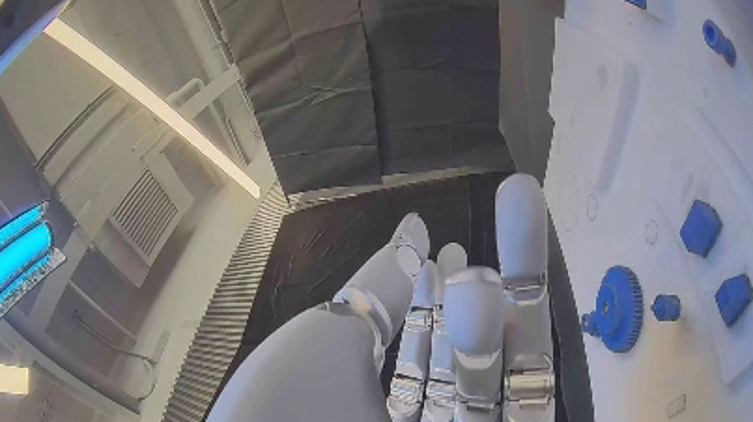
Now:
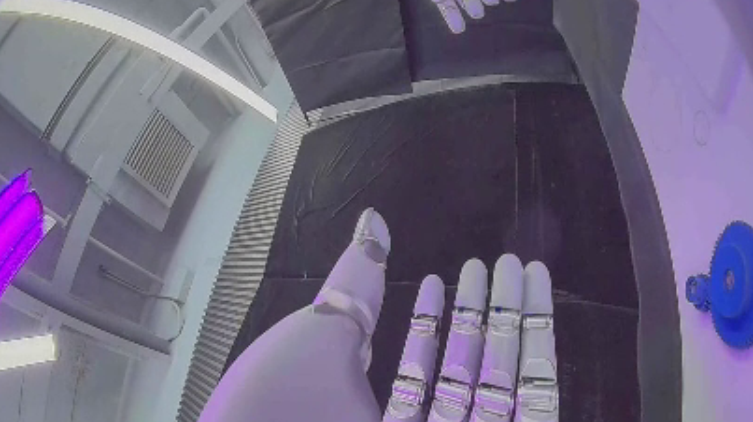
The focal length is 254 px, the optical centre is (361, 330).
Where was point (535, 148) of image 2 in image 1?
[487, 231]
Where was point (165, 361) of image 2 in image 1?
[133, 420]
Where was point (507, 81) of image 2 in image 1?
[462, 174]
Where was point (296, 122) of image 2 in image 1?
[277, 202]
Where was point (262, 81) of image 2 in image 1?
[247, 158]
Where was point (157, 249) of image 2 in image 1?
[133, 305]
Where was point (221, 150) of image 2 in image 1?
[203, 219]
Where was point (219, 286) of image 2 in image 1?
[194, 350]
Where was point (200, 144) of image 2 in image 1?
[184, 210]
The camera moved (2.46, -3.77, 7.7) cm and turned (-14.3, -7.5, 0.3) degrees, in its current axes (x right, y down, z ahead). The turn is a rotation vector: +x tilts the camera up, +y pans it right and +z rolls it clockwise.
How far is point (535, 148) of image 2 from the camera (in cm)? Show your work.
In image 1: (487, 231)
Lens distortion: too large to triangulate
Estimated depth: about 66.8 cm
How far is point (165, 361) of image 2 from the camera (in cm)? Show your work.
In image 1: (133, 420)
Lens distortion: too large to triangulate
Estimated depth: about 149.6 cm
